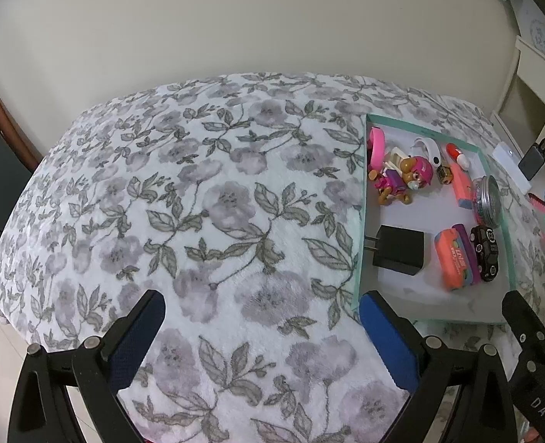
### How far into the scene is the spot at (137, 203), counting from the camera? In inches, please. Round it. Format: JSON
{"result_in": 12}

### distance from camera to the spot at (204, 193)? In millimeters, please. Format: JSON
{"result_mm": 309}

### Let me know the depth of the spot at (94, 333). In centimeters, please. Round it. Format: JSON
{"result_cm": 21}

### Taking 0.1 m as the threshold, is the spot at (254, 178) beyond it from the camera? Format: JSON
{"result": true}

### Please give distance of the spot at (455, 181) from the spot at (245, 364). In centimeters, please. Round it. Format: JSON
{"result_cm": 36}

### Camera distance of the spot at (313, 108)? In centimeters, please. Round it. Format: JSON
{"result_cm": 39}

